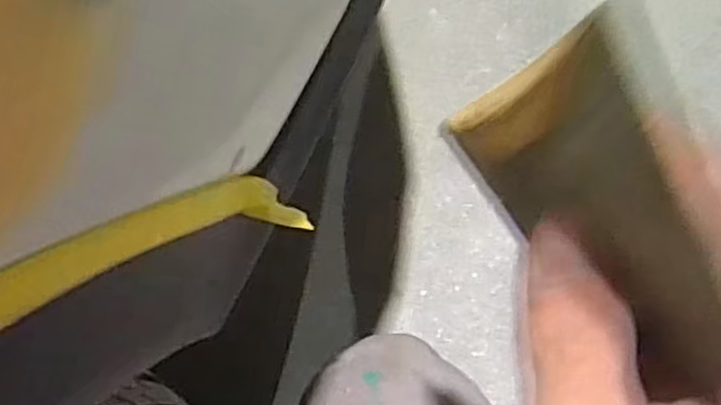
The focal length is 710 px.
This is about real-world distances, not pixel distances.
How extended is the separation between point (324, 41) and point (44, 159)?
0.133 m

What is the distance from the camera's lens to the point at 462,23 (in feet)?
2.022

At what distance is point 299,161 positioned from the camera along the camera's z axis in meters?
0.291

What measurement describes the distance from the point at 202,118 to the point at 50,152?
6.1 cm

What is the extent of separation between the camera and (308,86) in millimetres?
268

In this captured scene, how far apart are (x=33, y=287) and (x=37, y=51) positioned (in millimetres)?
61

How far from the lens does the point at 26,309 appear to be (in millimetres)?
166

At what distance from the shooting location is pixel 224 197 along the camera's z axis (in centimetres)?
24.8

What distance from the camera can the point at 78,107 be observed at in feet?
0.473

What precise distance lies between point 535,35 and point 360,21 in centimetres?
36.2

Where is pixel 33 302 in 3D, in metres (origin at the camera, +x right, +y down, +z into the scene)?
(-0.070, 0.022, 0.167)

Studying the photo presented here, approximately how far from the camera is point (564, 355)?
144mm

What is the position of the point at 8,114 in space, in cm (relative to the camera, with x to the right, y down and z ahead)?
(-5.8, -1.5, 12.7)

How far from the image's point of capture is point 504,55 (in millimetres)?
605

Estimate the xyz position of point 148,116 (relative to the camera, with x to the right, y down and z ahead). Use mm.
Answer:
(-48, -20, 173)

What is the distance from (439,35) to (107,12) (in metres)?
0.507

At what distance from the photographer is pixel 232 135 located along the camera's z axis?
22.5 centimetres
